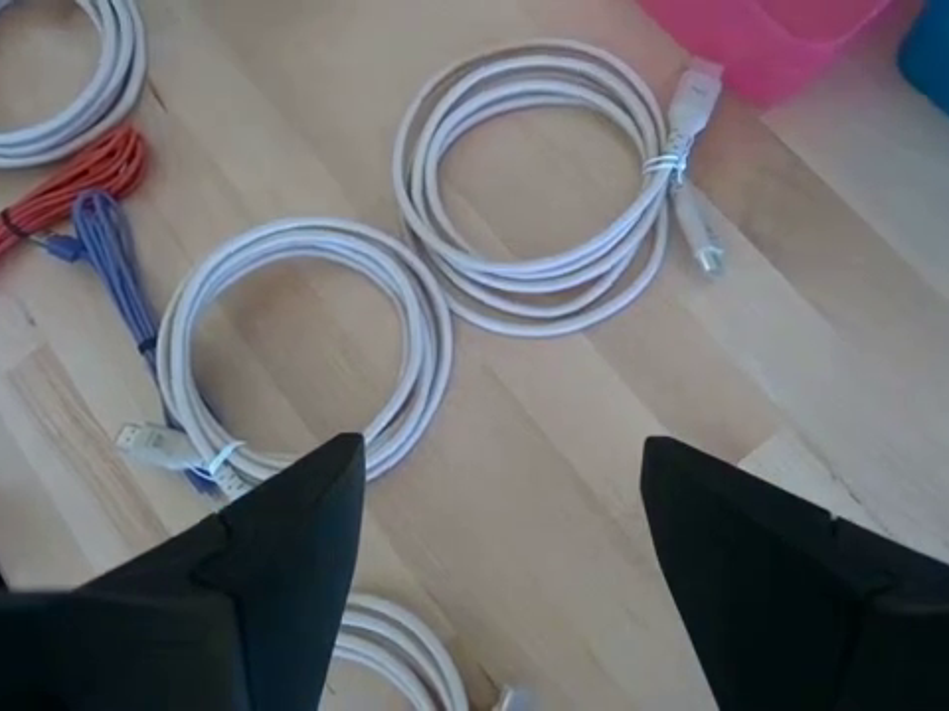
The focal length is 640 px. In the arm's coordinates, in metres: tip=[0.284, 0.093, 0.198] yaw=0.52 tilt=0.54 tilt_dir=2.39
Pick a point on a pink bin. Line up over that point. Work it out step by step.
Pink bin: at (776, 40)
Going straight down, the gripper lands at: (547, 453)
Offset right in the picture ≈ 0.103 m
Offset up in the picture ≈ 0.177 m
Picture right, in the arm's axes = (cos(yaw), sin(yaw)) = (cos(0.52), sin(0.52)) = (0.868, 0.497)
Picture up, in the arm's axes = (-sin(yaw), cos(yaw)) = (-0.497, 0.868)
Move = offset right × picture right + offset up × picture up = 0.103 × (0.868, 0.497) + 0.177 × (-0.497, 0.868) = (0.001, 0.205) m
New position = tip + move = (0.284, 0.093) + (0.001, 0.205) = (0.285, 0.298) m
Distance to move = √(0.001² + 0.205²) = 0.205 m
Lined up to begin with (within 0.02 m)? 0.205 ≥ 0.02, so no
